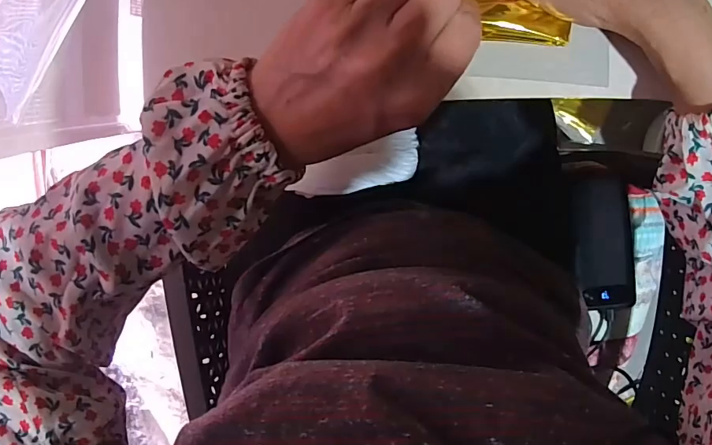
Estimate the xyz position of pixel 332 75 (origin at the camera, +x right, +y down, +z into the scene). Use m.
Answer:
(-0.010, -0.058, 0.184)

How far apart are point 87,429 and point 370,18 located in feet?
0.80

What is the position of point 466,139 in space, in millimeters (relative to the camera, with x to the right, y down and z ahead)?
(99, -75, 424)

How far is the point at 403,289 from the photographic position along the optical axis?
326 mm

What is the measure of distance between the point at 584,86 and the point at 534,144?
18.7 cm

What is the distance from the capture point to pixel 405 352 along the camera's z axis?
0.988ft

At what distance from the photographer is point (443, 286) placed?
0.32m

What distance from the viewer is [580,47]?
227mm

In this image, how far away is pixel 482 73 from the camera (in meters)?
0.24

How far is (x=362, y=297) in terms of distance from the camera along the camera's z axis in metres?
0.33

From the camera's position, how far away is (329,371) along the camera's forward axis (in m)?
0.27

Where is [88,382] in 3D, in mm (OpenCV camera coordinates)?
(-157, 91, 239)

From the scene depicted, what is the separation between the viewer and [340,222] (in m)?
0.43

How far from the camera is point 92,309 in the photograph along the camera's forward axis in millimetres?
232
